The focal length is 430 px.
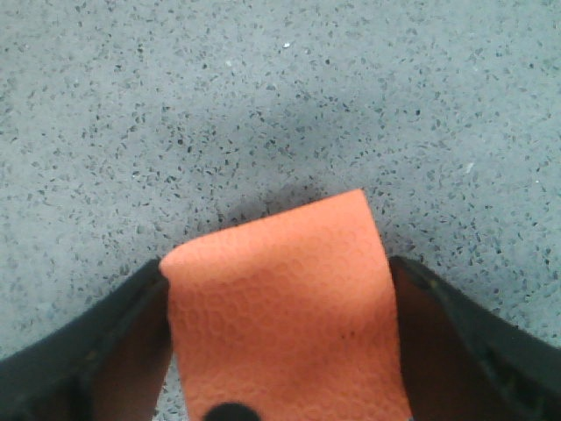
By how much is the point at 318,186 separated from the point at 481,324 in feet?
0.341

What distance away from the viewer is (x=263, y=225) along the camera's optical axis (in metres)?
0.111

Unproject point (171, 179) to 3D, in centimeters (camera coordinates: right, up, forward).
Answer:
(-4.5, 0.5, 17.8)

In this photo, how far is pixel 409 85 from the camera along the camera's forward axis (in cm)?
19.1

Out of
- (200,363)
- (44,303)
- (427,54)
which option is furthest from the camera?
(427,54)

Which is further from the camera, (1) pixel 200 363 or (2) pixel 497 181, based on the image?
(2) pixel 497 181

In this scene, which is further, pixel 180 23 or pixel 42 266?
pixel 180 23

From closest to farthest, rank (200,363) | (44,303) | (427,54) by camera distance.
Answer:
(200,363) < (44,303) < (427,54)

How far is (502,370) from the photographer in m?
0.071

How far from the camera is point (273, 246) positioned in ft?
0.352

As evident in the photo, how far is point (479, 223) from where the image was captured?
0.581 feet

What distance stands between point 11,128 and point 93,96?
1.39 inches

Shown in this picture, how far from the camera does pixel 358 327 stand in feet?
0.342

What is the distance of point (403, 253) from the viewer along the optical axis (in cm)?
17.3

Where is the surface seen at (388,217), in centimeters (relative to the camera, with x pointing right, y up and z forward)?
(4.4, -1.1, 17.7)

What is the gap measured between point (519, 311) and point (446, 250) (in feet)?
0.116

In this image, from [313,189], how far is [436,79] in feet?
0.247

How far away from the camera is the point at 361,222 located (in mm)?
111

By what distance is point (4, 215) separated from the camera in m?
0.173

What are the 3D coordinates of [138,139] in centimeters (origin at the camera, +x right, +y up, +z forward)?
(-6.0, 2.2, 18.2)

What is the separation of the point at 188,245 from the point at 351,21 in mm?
139

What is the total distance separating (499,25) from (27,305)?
23.3 cm

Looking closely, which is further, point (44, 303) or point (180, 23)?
point (180, 23)
